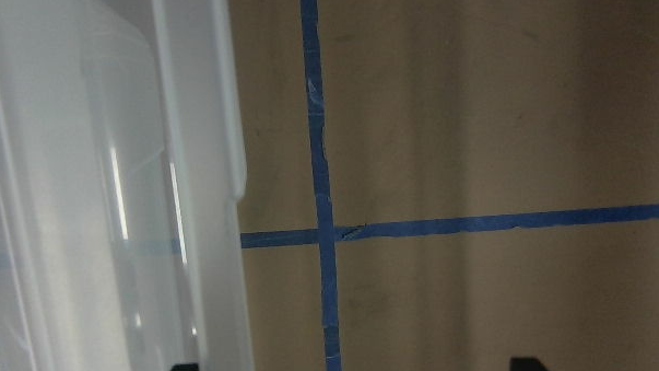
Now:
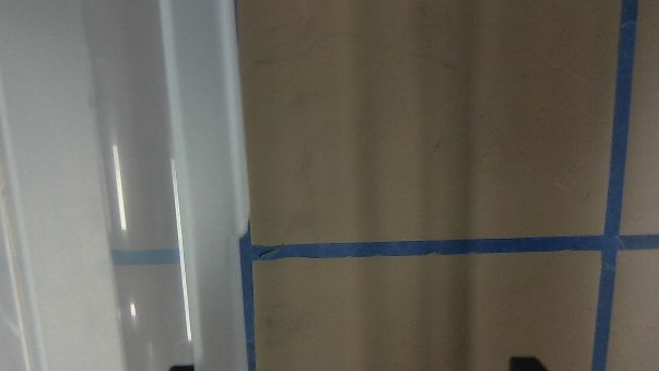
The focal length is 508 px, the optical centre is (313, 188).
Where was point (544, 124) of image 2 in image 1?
[628, 90]
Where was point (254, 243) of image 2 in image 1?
[336, 224]
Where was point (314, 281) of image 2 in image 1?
[397, 261]
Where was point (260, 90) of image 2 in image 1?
[341, 67]
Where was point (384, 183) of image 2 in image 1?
[467, 157]
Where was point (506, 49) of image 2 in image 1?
[588, 16]
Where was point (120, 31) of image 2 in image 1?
[200, 13]
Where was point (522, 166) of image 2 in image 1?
[607, 135]
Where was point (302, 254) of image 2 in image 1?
[385, 233]
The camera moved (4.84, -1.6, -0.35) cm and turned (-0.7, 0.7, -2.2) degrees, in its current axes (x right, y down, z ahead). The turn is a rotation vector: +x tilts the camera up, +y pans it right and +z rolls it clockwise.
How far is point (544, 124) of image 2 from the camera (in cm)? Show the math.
Match in image 1: (628, 90)
Lens distortion: small
Without the rotation = (628, 90) rotated by (0.7, -0.7, 2.2) degrees = (624, 96)
Disparity in x = 624 - 544 = 80 px
Pixels from centre = 624 - 313 = 311 px
Depth = (focal length * move right - pixels from centre * move ahead) / disparity = (508 * 4.84 - 311 * (-0.35)) / 80 = (2458.72 - (-108.85)) / 80 = 2567.57 / 80 = 32.1 cm
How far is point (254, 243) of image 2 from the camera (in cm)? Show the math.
Match in image 1: (336, 224)
Lens distortion: small
Without the rotation = (336, 224) rotated by (0.7, -0.7, 2.2) degrees = (328, 218)
Disparity in x = 328 - 254 = 74 px
Pixels from centre = 328 - 313 = 15 px
Depth = (focal length * move right - pixels from centre * move ahead) / disparity = (508 * 4.84 - 15 * (-0.35)) / 74 = (2458.72 - (-5.25)) / 74 = 2463.97 / 74 = 33.3 cm
